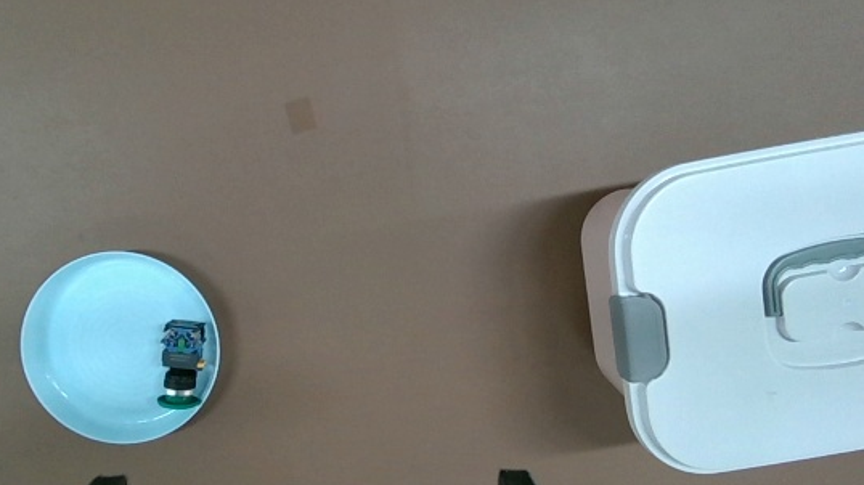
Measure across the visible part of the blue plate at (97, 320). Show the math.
Actual span ≈ 18.3 cm
Edges: (120, 252), (120, 442)
Span in pixels = 442 - 252 = 190 px
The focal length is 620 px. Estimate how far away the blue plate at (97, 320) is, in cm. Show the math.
Depth = focal length × actual span / span in pixels = 620 × 18.3 / 190 = 59.7 cm
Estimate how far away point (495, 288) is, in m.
0.603
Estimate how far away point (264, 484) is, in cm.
62.0
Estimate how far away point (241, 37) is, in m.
0.571
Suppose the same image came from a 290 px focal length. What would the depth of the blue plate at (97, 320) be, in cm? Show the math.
Depth = focal length × actual span / span in pixels = 290 × 18.3 / 190 = 27.9 cm
